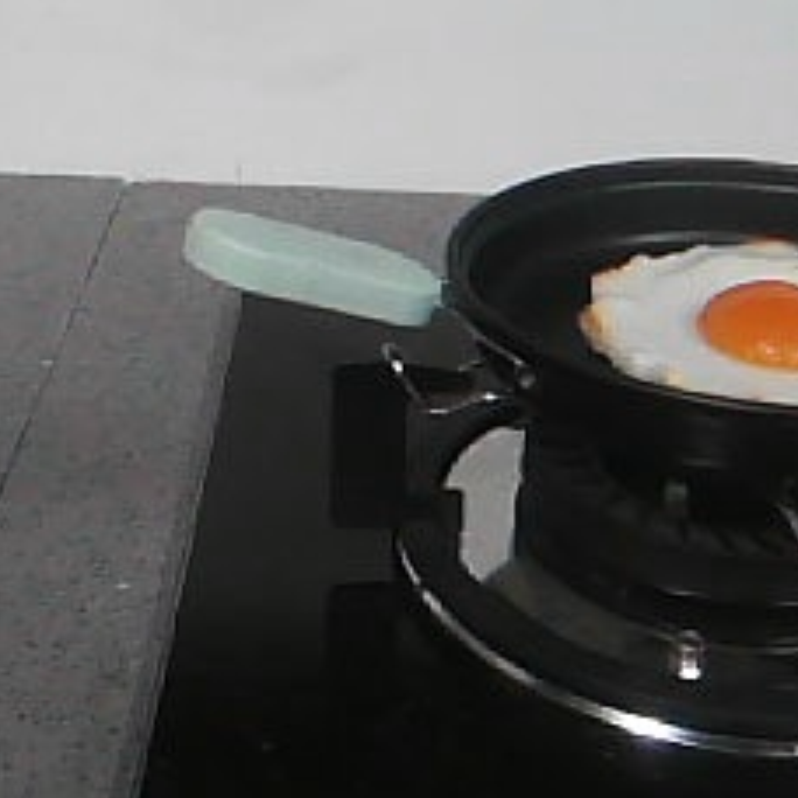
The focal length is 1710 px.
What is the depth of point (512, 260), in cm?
50.2
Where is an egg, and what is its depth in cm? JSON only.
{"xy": [764, 320], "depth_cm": 45.9}
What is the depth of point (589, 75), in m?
0.721
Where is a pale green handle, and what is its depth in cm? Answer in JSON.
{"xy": [285, 260], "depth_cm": 39.8}
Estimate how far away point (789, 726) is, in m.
0.409
